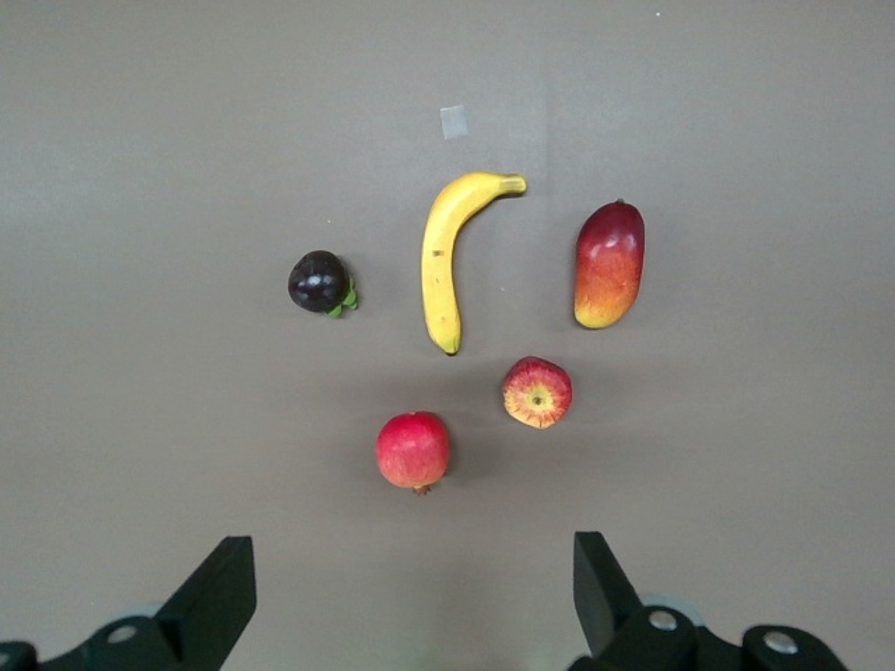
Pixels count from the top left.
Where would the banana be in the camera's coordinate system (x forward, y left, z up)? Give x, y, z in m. [0.521, -0.018, 0.144]
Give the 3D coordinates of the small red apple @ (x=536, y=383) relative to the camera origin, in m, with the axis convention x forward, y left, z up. [0.518, -0.080, -0.040]
